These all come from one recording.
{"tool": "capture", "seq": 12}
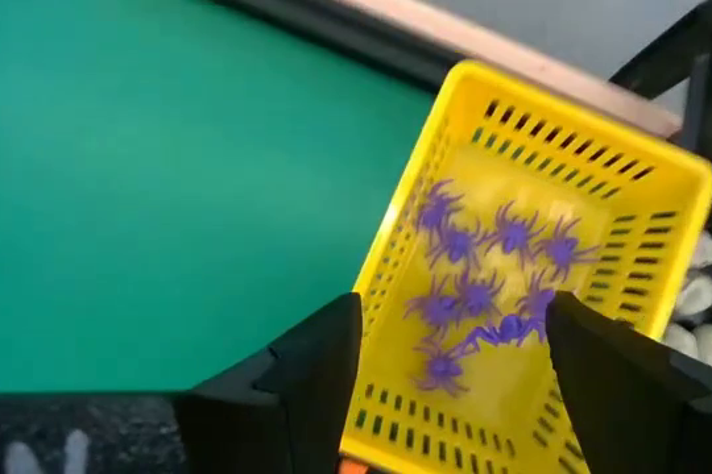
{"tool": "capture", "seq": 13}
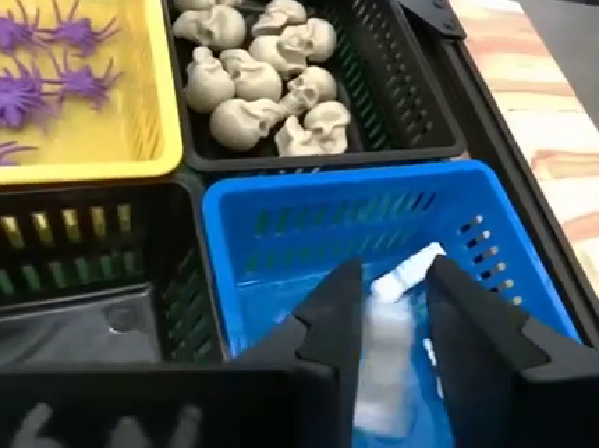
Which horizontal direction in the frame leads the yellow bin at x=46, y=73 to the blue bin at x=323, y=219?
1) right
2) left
1) right
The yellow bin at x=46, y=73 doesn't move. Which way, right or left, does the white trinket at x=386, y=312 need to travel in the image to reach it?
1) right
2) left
2) left
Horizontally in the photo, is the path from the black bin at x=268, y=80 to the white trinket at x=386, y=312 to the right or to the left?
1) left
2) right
2) right
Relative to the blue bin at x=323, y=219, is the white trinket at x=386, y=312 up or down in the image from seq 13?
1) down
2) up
1) down
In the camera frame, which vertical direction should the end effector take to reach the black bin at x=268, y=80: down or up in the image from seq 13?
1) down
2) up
2) up
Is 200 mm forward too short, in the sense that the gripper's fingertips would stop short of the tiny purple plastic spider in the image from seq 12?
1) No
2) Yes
1) No
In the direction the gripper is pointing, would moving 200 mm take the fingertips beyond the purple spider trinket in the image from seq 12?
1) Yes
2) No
1) Yes
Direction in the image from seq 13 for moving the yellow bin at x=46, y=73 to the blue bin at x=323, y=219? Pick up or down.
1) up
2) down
2) down
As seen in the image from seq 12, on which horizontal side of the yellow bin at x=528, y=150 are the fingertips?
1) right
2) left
2) left
